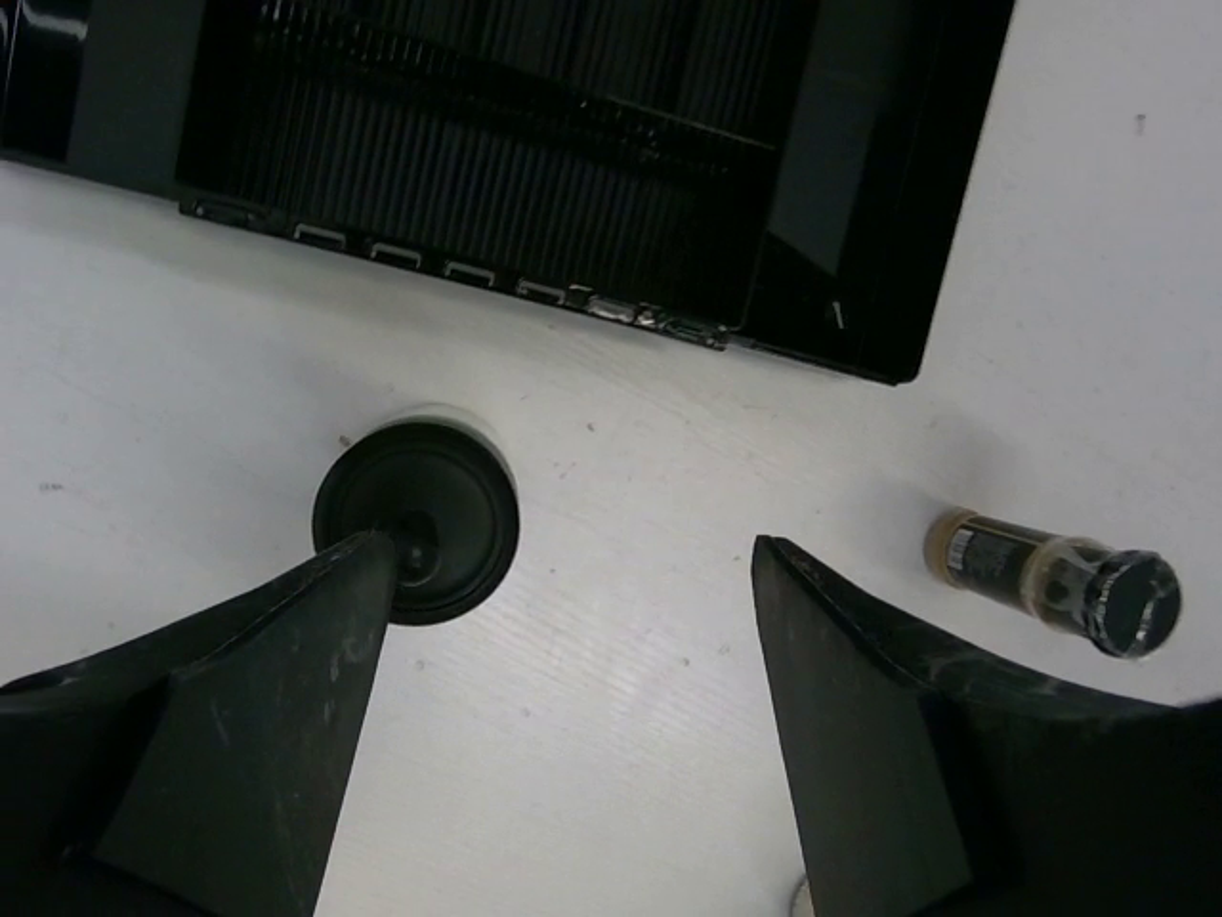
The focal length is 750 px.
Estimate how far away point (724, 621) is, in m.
0.361
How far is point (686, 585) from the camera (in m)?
0.355
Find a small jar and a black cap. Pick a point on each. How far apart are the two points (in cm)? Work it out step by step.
Small jar: at (1093, 591), depth: about 27.3 cm
Black cap: at (1135, 600), depth: about 27.3 cm
Offset in the image plane: about 1.6 cm
Depth offset = 27.3 - 27.3 = 0.0 cm
Total distance = sqrt(offset in the image plane^2 + depth offset^2) = sqrt(1.6^2 + 0.0^2) = 1.6 cm
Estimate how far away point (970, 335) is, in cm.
36.4
